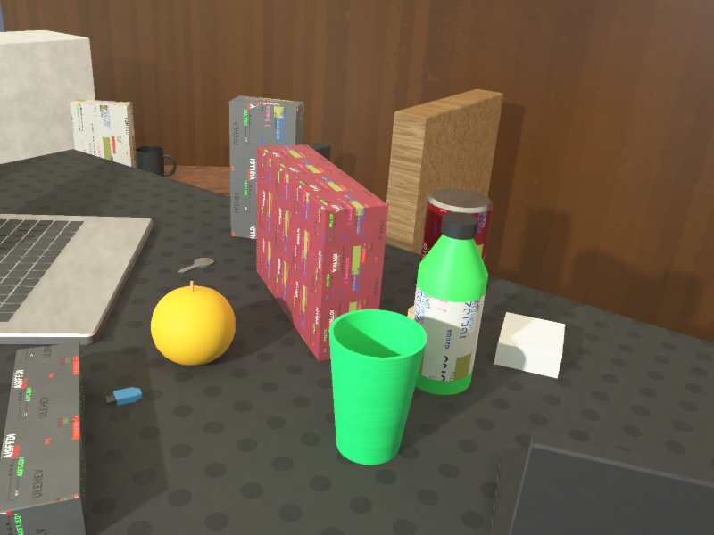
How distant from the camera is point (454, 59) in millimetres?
2724

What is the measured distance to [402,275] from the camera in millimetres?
814

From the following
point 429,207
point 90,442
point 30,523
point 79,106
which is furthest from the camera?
point 79,106

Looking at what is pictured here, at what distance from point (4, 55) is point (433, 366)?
2.546 metres

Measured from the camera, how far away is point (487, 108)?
215.6cm

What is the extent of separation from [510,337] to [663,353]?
0.173 m

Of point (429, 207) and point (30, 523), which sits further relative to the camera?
point (429, 207)

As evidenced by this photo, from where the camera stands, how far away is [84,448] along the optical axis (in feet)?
1.600

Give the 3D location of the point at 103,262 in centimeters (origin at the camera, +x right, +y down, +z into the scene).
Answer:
(-29.0, -0.6, 76.3)

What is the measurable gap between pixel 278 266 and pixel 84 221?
0.321 metres

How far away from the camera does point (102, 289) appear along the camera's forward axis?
0.704 metres

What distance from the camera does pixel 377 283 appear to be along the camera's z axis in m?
0.617

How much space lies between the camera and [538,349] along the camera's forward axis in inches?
24.57

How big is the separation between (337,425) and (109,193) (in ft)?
2.169

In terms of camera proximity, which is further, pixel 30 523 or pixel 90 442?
pixel 90 442

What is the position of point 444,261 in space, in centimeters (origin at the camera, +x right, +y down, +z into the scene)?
(7.3, -0.5, 55.0)

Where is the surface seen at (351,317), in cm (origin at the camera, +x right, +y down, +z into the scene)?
(-0.4, 3.9, 50.8)

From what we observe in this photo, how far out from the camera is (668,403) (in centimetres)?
60.3

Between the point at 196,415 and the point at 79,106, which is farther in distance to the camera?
the point at 79,106

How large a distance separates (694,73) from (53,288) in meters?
2.197

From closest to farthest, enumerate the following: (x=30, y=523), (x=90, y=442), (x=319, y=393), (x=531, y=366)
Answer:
(x=30, y=523) → (x=90, y=442) → (x=319, y=393) → (x=531, y=366)

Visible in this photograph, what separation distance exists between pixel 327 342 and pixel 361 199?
0.138 m

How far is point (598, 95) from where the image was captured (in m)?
2.422
